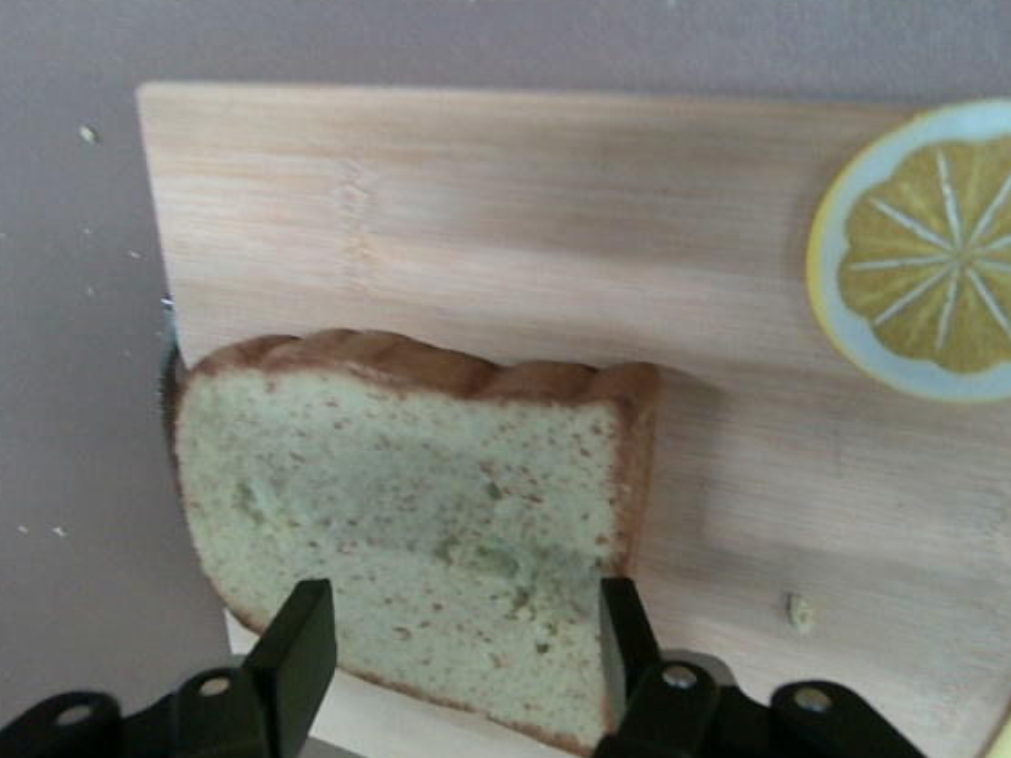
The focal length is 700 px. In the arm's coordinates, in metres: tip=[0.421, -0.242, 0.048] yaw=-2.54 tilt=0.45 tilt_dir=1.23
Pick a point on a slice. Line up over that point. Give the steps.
Slice: pixel (462, 492)
Spot straight below the gripper: (499, 553)
Error right in the image ≈ -0.010 m
Error up in the image ≈ 0.017 m
Image right, in the arm's axes = (cos(yaw), sin(yaw)) = (cos(-2.54), sin(-2.54)) = (-0.824, -0.566)
Image up, in the arm's axes = (-sin(yaw), cos(yaw)) = (0.566, -0.824)
Move = error right · image right + error up · image up = -0.010 · (-0.824, -0.566) + 0.017 · (0.566, -0.824) = (0.018, -0.008) m
Target = tip + move = (0.421, -0.242) + (0.018, -0.008) = (0.439, -0.250) m
Length of the move = √(0.018² + (-0.008)²) = 0.01970 m
Lined up before the move (within 0.02 m)? 0.01970 < 0.02, so yes
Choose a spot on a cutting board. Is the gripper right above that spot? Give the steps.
Cutting board: pixel (505, 227)
Spot straight below the gripper: (499, 553)
Error right in the image ≈ -0.004 m
Error up in the image ≈ 0.083 m
Image right, in the arm's axes = (cos(yaw), sin(yaw)) = (cos(-2.54), sin(-2.54)) = (-0.824, -0.566)
Image up, in the arm's axes = (-sin(yaw), cos(yaw)) = (0.566, -0.824)
Move = error right · image right + error up · image up = -0.004 · (-0.824, -0.566) + 0.083 · (0.566, -0.824) = (0.050, -0.066) m
Target = tip + move = (0.421, -0.242) + (0.050, -0.066) = (0.471, -0.308) m
Length of the move = √(0.050² + (-0.066)²) = 0.083 m
Lined up (within 0.02 m)? 0.083 ≥ 0.02, so no
